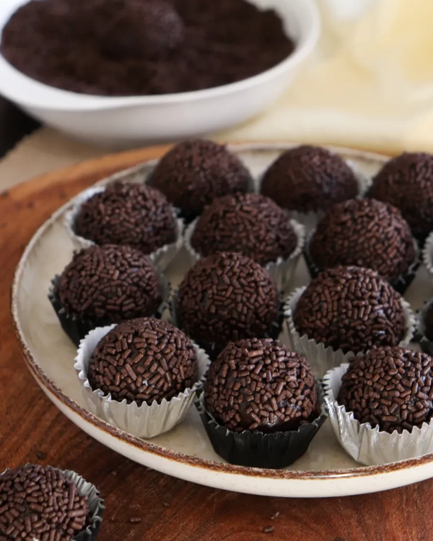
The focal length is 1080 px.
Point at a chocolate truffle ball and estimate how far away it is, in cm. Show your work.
Position in the image: (350, 310)
Opposite edges: (297, 303), (404, 317)
Span in pixels = √((404 - 297)² + (317 - 303)²) = 108 px
True span ≈ 3.3 cm
Depth = focal length · true span / span in pixels = 1080 · 3.3 / 108 = 33.0 cm
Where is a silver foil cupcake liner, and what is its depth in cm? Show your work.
Position in the image: (133, 411)
Opposite edges: (74, 367), (184, 417)
Span in pixels = √((184 - 74)² + (417 - 367)²) = 121 px
True span ≈ 3.5 cm
Depth = focal length · true span / span in pixels = 1080 · 3.5 / 121 = 31.2 cm
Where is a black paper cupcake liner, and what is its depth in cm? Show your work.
Position in the image: (261, 441)
Opposite edges: (210, 441), (315, 435)
Span in pixels = √((315 - 210)² + (441 - 435)²) = 105 px
True span ≈ 3.0 cm
Depth = focal length · true span / span in pixels = 1080 · 3.0 / 105 = 30.9 cm
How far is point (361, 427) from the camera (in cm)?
30.1
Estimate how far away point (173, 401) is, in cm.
31.0
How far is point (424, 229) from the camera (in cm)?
38.4
